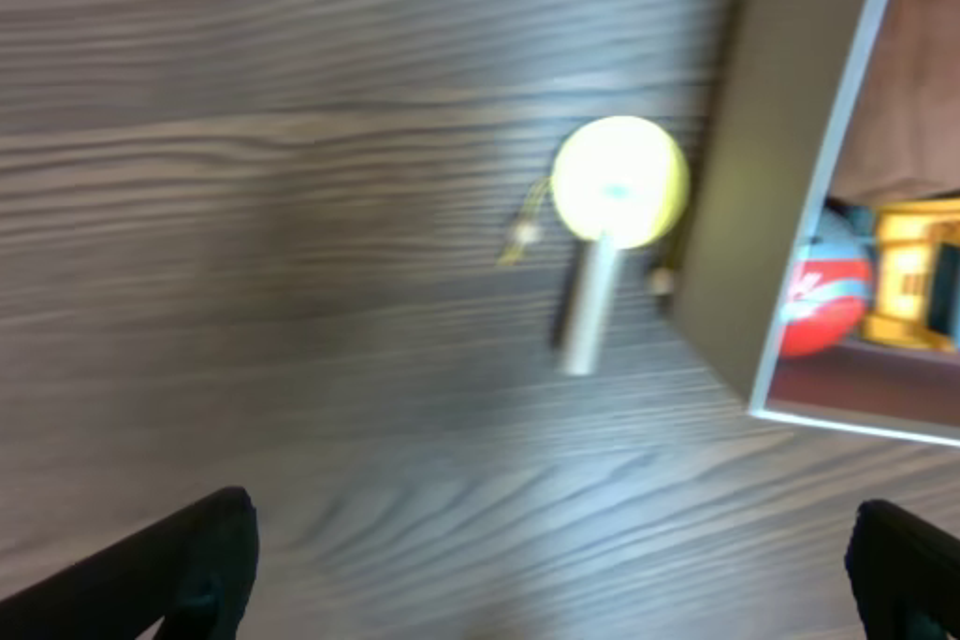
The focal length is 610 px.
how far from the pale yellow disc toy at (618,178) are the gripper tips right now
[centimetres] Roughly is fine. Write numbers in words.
sixteen centimetres
